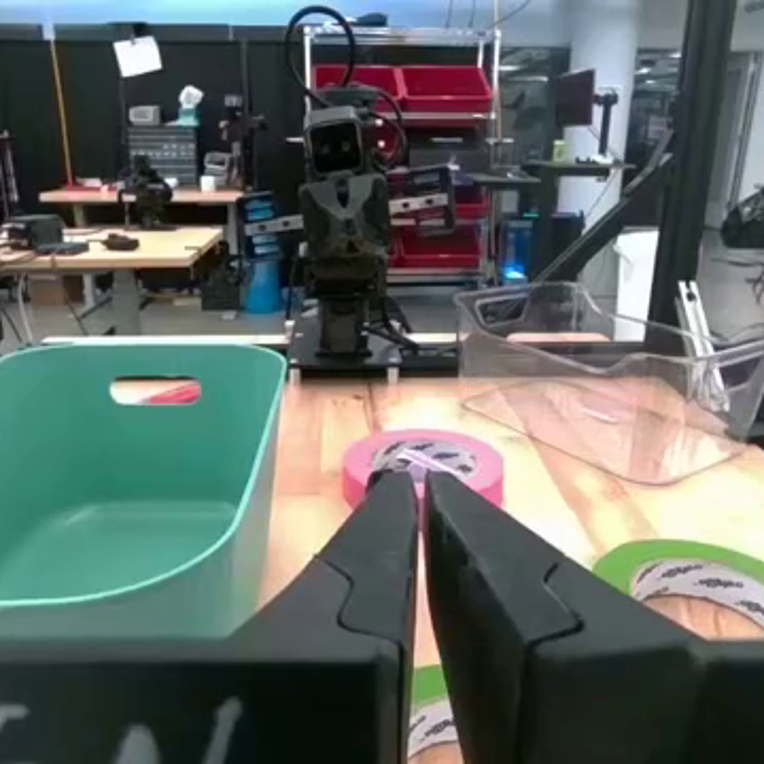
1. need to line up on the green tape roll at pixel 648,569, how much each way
15.2 cm to the right / 17.3 cm down.
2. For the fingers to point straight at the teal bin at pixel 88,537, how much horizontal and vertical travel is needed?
18.8 cm to the left / 18.7 cm down.
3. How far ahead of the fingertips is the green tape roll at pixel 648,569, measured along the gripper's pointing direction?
23.3 cm.
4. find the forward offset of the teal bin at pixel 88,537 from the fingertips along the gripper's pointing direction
28.7 cm.
